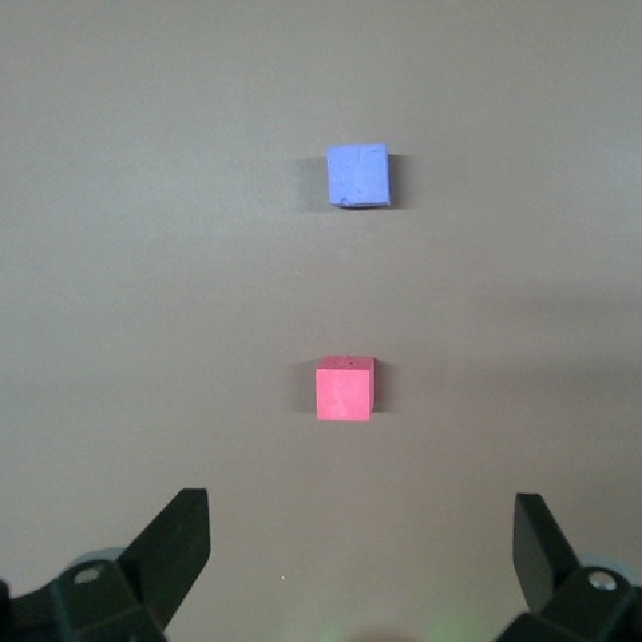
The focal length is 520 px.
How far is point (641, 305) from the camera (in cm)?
60.8
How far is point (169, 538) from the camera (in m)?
0.123
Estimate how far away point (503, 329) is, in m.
0.618
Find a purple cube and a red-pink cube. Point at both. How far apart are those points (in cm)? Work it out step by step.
Purple cube: pixel (357, 178), depth ≈ 54.2 cm
Red-pink cube: pixel (345, 389), depth ≈ 57.6 cm
Difference in the image plane ≈ 22.5 cm
Depth difference = 57.6 - 54.2 = 3.4 cm
Straight-line distance = sqrt(difference in the image plane^2 + depth difference^2) = sqrt(22.5^2 + 3.4^2) = 22.8 cm
